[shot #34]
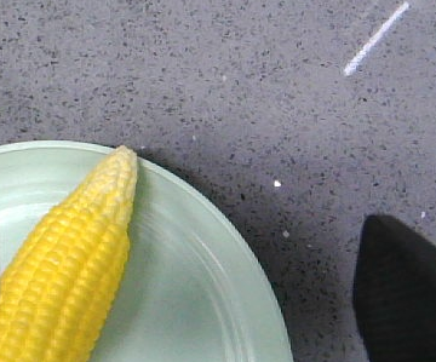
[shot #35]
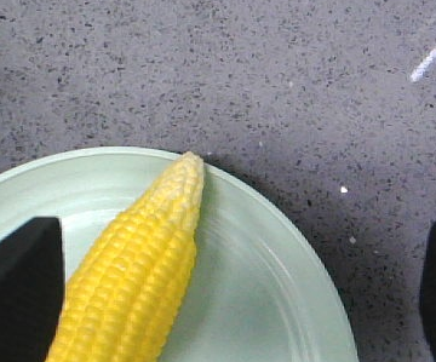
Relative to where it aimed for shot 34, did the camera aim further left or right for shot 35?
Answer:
Left
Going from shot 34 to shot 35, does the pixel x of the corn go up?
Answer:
Yes
